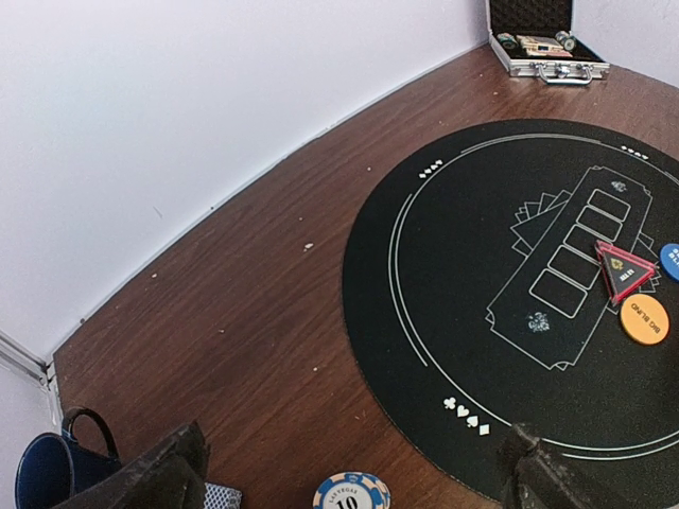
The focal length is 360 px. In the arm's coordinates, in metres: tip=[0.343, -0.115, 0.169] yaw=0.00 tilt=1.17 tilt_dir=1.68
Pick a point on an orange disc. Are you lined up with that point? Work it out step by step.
Orange disc: pixel (644, 317)
Where the gripper would land if lowered vertically: (409, 493)
Offset right in the picture ~ 0.215 m
Offset up in the picture ~ 0.100 m
Picture right, in the arm's axes = (cos(yaw), sin(yaw)) = (cos(0.00), sin(0.00)) = (1.000, 0.000)
Picture up, in the arm's axes = (-sin(yaw), cos(yaw)) = (0.000, 1.000)
Move = offset right * picture right + offset up * picture up = 0.215 * (1.000, 0.000) + 0.100 * (0.000, 1.000) = (0.215, 0.100) m
Goal = tip + move = (0.343, -0.115) + (0.215, 0.100) = (0.558, -0.015) m
Distance to move = sqrt(0.215**2 + 0.100**2) = 0.237 m
Lined up (within 0.02 m)? 0.237 >= 0.02, so no
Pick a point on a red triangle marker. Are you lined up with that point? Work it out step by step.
Red triangle marker: pixel (628, 270)
Where the gripper would land if lowered vertically: (409, 493)
Offset right in the picture ~ 0.221 m
Offset up in the picture ~ 0.148 m
Picture right, in the arm's axes = (cos(yaw), sin(yaw)) = (cos(0.00), sin(0.00)) = (1.000, 0.000)
Picture up, in the arm's axes = (-sin(yaw), cos(yaw)) = (0.000, 1.000)
Move = offset right * picture right + offset up * picture up = 0.221 * (1.000, 0.000) + 0.148 * (0.000, 1.000) = (0.221, 0.148) m
Goal = tip + move = (0.343, -0.115) + (0.221, 0.148) = (0.564, 0.033) m
Distance to move = sqrt(0.221**2 + 0.148**2) = 0.266 m
Lined up (within 0.02 m)? 0.266 >= 0.02, so no
